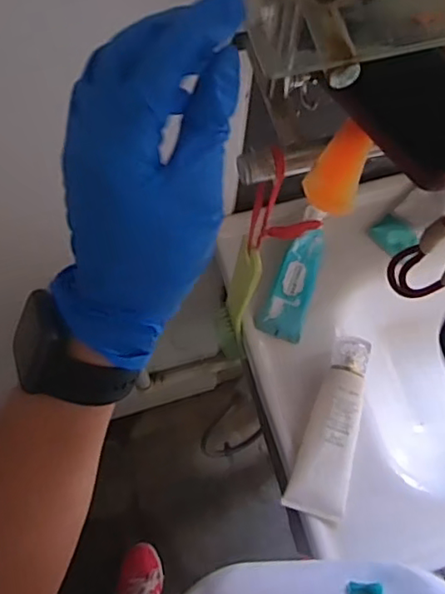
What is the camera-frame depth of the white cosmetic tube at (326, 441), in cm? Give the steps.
Edge pixels: (368, 342), (310, 515)
Real size across the view ≈ 17.7 cm
Size in pixels = √((368 - 310)² + (515 - 342)²) = 182 px
Focal length ≈ 590 px
Distance = focal length × real size / size in pixels = 590 × 17.7 / 182 = 57.4 cm
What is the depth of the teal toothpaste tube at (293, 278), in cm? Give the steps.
Edge pixels: (316, 228), (283, 341)
Real size across the view ≈ 12.3 cm
Size in pixels = √((316 - 283)² + (341 - 228)²) = 118 px
Distance = focal length × real size / size in pixels = 590 × 12.3 / 118 = 61.5 cm
